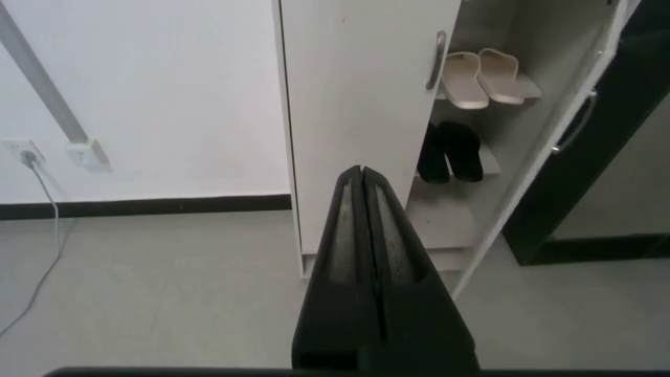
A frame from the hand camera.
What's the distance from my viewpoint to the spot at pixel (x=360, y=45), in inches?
18.5 in

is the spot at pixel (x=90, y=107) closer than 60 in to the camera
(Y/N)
Y

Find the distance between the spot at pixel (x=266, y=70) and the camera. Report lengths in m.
0.777 m

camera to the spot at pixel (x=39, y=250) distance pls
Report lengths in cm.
100.1 cm

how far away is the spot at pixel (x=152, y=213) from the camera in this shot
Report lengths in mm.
1075 mm

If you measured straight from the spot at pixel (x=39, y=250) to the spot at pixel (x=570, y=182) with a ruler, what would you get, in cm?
143.4 cm

